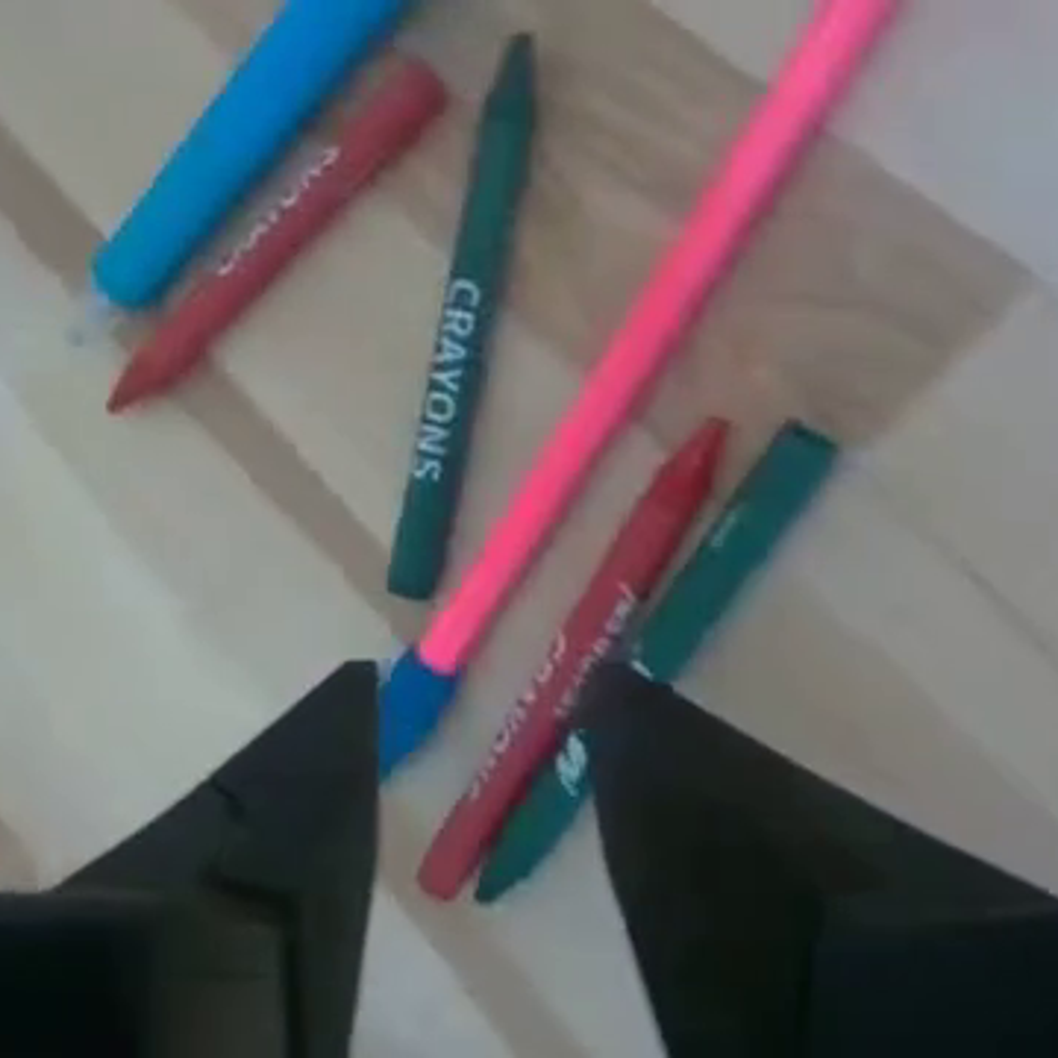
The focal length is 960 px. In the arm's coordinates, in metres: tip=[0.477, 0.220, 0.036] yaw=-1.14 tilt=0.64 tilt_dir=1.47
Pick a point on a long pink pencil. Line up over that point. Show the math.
Long pink pencil: at (571, 445)
Spot straight below the gripper: (601, 650)
Gap right in the picture: about -0.004 m
Gap up in the picture: about 0.030 m
Picture right, in the arm's axes = (cos(yaw), sin(yaw)) = (cos(-1.14), sin(-1.14)) = (0.418, -0.909)
Picture up, in the arm's axes = (-sin(yaw), cos(yaw)) = (0.909, 0.418)
Move = gap right * picture right + gap up * picture up = -0.004 * (0.418, -0.909) + 0.030 * (0.909, 0.418) = (0.026, 0.016) m
New position = tip + move = (0.477, 0.220) + (0.026, 0.016) = (0.503, 0.236) m
Length of the move = sqrt(0.026^2 + 0.016^2) = 0.031 m
Lined up already (within 0.02 m)? 0.031 >= 0.02, so no
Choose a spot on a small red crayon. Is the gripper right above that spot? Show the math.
Small red crayon: at (674, 498)
Spot straight below the gripper: (601, 650)
Gap right in the picture: about 0.010 m
Gap up in the picture: about 0.023 m
Picture right, in the arm's axes = (cos(yaw), sin(yaw)) = (cos(-1.14), sin(-1.14)) = (0.418, -0.909)
Picture up, in the arm's axes = (-sin(yaw), cos(yaw)) = (0.909, 0.418)
Move = gap right * picture right + gap up * picture up = 0.010 * (0.418, -0.909) + 0.023 * (0.909, 0.418) = (0.025, 0.001) m
New position = tip + move = (0.477, 0.220) + (0.025, 0.001) = (0.502, 0.221) m
Length of the move = sqrt(0.025^2 + 0.001^2) = 0.025 m
Lined up (within 0.02 m)? 0.025 >= 0.02, so no
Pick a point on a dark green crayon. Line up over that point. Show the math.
Dark green crayon: at (504, 142)
Spot straight below the gripper: (601, 650)
Gap right in the picture: about -0.015 m
Gap up in the picture: about 0.076 m
Picture right, in the arm's axes = (cos(yaw), sin(yaw)) = (cos(-1.14), sin(-1.14)) = (0.418, -0.909)
Picture up, in the arm's axes = (-sin(yaw), cos(yaw)) = (0.909, 0.418)
Move = gap right * picture right + gap up * picture up = -0.015 * (0.418, -0.909) + 0.076 * (0.909, 0.418) = (0.063, 0.045) m
New position = tip + move = (0.477, 0.220) + (0.063, 0.045) = (0.540, 0.265) m
Length of the move = sqrt(0.063^2 + 0.045^2) = 0.077 m
Lined up already (within 0.02 m)? 0.077 >= 0.02, so no
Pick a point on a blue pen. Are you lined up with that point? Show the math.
Blue pen: at (236, 136)
Spot straight below the gripper: (601, 650)
Gap right in the picture: about -0.063 m
Gap up in the picture: about 0.084 m
Picture right, in the arm's axes = (cos(yaw), sin(yaw)) = (cos(-1.14), sin(-1.14)) = (0.418, -0.909)
Picture up, in the arm's axes = (-sin(yaw), cos(yaw)) = (0.909, 0.418)
Move = gap right * picture right + gap up * picture up = -0.063 * (0.418, -0.909) + 0.084 * (0.909, 0.418) = (0.050, 0.092) m
New position = tip + move = (0.477, 0.220) + (0.050, 0.092) = (0.527, 0.312) m
Length of the move = sqrt(0.050^2 + 0.092^2) = 0.105 m
Lined up (within 0.02 m)? 0.105 >= 0.02, so no
